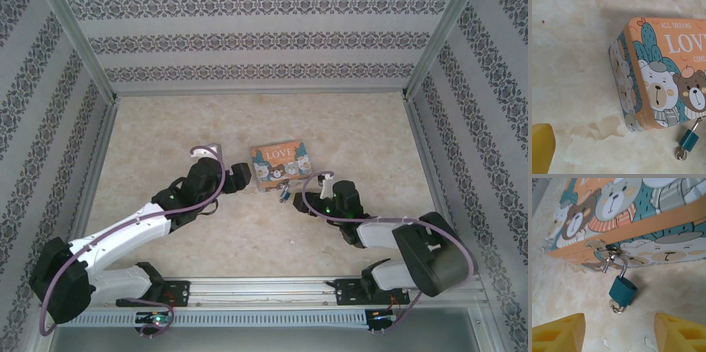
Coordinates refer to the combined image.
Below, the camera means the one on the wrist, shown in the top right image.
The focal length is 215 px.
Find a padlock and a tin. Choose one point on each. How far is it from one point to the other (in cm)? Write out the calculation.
Padlock: at (689, 139), depth ≈ 28.9 cm
Tin: at (679, 70), depth ≈ 25.3 cm
Offset across the image ≈ 9.8 cm
Depth offset = 28.9 - 25.3 = 3.6 cm
Straight-line distance = √(offset across the image² + depth offset²) = √(9.8² + 3.6²) = 10.4 cm
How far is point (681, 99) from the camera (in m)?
0.24
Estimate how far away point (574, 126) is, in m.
0.24
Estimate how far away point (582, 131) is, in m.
0.24
